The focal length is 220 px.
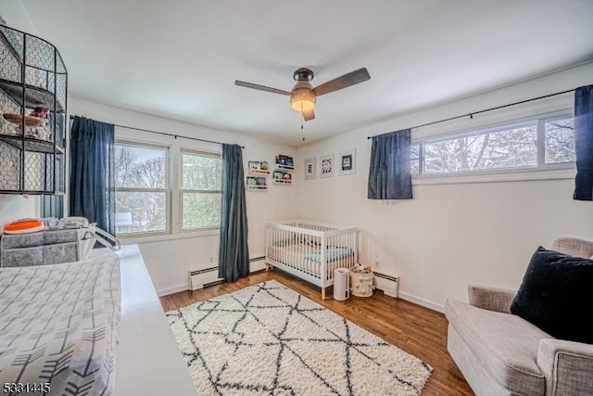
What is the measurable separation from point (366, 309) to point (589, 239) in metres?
1.90

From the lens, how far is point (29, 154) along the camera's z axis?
1.19m

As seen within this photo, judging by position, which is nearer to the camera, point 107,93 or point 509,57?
point 509,57

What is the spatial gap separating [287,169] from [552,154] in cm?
333

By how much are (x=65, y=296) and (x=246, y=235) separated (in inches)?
111

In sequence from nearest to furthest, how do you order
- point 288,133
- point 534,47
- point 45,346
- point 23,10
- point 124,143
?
point 45,346 < point 23,10 < point 534,47 < point 124,143 < point 288,133

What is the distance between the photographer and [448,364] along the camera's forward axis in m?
1.70

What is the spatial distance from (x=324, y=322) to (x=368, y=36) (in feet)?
7.92

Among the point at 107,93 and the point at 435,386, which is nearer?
the point at 435,386

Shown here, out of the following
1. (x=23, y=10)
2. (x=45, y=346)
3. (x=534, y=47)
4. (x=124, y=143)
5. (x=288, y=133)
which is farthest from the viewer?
(x=288, y=133)

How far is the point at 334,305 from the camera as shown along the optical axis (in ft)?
8.52

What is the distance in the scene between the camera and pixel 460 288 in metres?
2.35

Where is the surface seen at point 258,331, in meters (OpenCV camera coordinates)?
(-0.35, 1.23, 2.06)

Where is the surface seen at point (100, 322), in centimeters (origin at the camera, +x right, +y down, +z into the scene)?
(-49, 31, 56)

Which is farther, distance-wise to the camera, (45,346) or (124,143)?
(124,143)

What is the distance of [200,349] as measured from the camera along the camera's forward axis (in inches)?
72.0

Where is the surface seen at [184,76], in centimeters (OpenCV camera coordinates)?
(-96, -104, 192)

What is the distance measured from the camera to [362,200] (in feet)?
10.7

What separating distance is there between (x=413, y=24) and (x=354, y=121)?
1.62 m

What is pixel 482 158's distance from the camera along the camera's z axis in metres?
2.26

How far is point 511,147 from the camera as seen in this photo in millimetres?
2104

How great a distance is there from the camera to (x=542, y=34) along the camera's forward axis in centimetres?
142

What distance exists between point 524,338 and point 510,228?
3.83 ft
